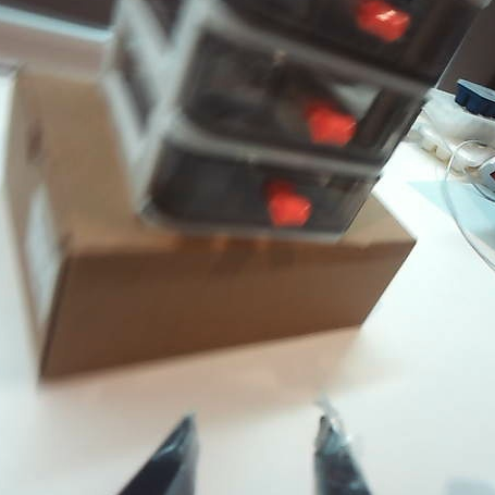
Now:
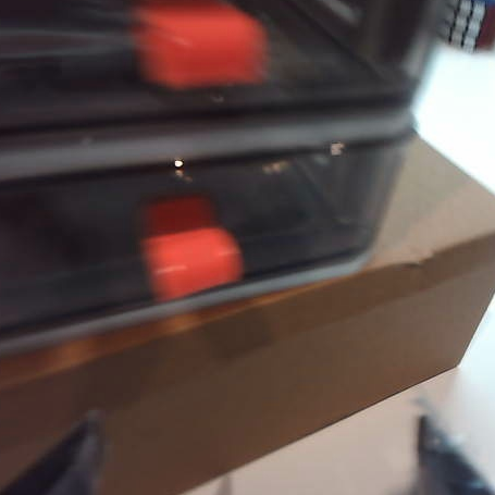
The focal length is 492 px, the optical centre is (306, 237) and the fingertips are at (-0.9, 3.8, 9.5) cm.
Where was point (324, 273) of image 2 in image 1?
[324, 239]
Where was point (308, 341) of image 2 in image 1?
[304, 274]
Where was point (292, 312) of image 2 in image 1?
[304, 255]
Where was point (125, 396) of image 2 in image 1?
[228, 275]
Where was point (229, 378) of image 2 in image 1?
[266, 283]
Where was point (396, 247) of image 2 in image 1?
[354, 237]
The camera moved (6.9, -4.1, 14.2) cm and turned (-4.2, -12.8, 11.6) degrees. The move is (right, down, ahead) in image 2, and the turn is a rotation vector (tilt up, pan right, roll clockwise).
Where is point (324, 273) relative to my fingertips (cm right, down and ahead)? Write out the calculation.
In image 1: (324, 239)
Lens distortion: small
With the camera's turn undone = (324, 239) rotated by (4.2, 12.8, -11.6) degrees = (433, 187)
Disparity in x = 433 - 324 = 109 px
Pixels from centre = 433 - 306 = 127 px
Depth = (focal length · move right - pixels from centre · move ahead) / disparity = (492 · 6.9 - 127 · 14.2) / 109 = (3394.8 - 1803.4) / 109 = 1591.4 / 109 = 14.6 cm
Right of the camera = (x - centre x) · depth / focal length = (324 - 306) · 14.6 / 492 = 0.5 cm
Down from the camera = (y - centre y) · depth / focal length = (273 - 237) · 14.6 / 492 = 1.1 cm
Offset = (right, down, depth) - fingertips = (0.5, 1.1, 14.6) - (-0.9, 3.8, 9.5) = (1.4, -2.7, 5.1) cm
Between the fingers? no
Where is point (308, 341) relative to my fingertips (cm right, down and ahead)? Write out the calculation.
In image 1: (304, 274)
Lens distortion: small
With the camera's turn undone = (304, 274) rotated by (4.2, 12.8, -11.6) degrees = (419, 227)
Disparity in y = 227 - 341 = -114 px
Pixels from centre = 227 - 237 = -10 px
Depth = (focal length · move down - pixels from centre · move ahead) / disparity = (492 · (-4.1) - (-10) · 14.2) / (-114) = (-2017.2 - (-142)) / (-114) = -1875.2 / (-114) = 16.4 cm
Right of the camera = (x - centre x) · depth / focal length = (308 - 306) · 16.4 / 492 = 0.1 cm
Down from the camera = (y - centre y) · depth / focal length = (341 - 237) · 16.4 / 492 = 3.5 cm
Offset = (right, down, depth) - fingertips = (0.1, 3.5, 16.4) - (-0.9, 3.8, 9.5) = (1.0, -0.3, 6.9) cm
Between the fingers? no
